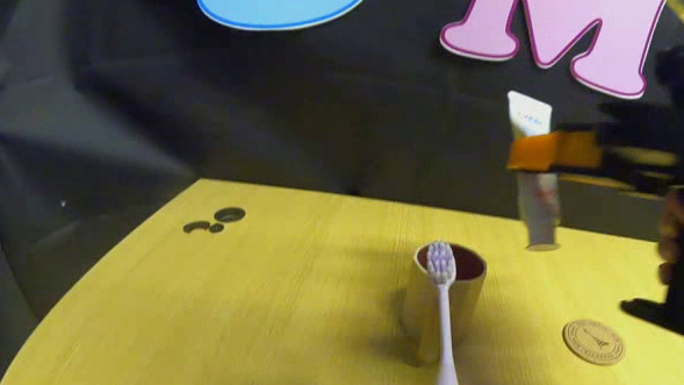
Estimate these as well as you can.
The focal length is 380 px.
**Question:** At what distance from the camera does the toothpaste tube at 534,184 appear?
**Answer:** About 23.3 cm from the camera.

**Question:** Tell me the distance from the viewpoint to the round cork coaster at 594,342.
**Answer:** It's 33.4 cm away.

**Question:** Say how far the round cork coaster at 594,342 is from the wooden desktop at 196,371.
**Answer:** roughly 45.1 cm

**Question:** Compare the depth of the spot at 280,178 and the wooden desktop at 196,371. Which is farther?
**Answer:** The spot at 280,178 is the more distant one.

